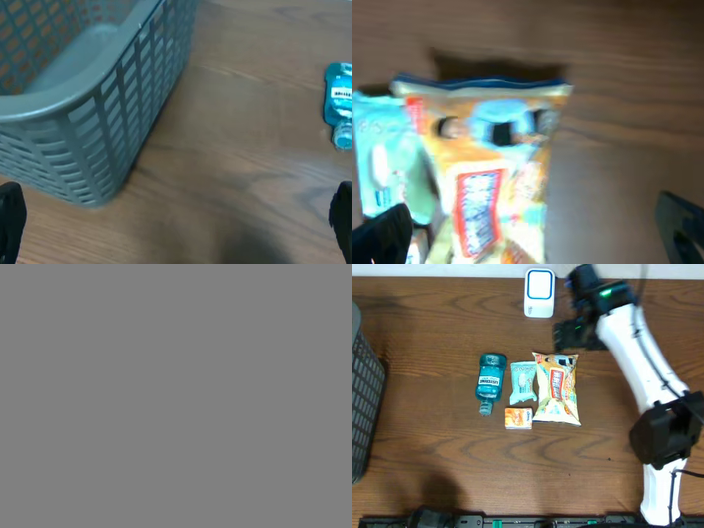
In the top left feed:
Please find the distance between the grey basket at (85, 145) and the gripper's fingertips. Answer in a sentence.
The separation between the fingertips and the grey basket at (85, 145) measures 200 millimetres.
